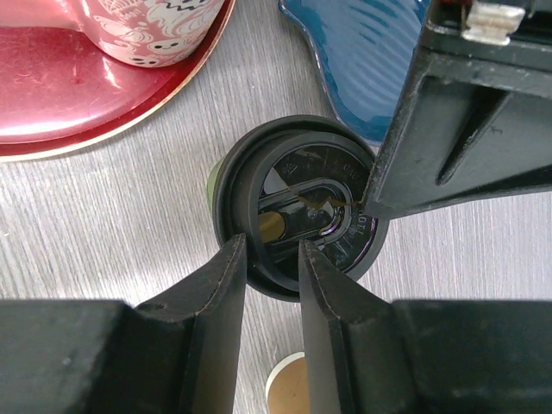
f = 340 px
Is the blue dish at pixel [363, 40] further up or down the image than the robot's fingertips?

Up

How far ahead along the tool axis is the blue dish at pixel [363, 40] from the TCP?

~18.7 cm

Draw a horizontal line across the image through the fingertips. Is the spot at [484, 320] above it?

No

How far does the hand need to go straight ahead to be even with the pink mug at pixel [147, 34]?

~7.4 cm

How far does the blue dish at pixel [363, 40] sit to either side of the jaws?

Right 7.0 cm

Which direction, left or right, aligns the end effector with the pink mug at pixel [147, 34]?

Left

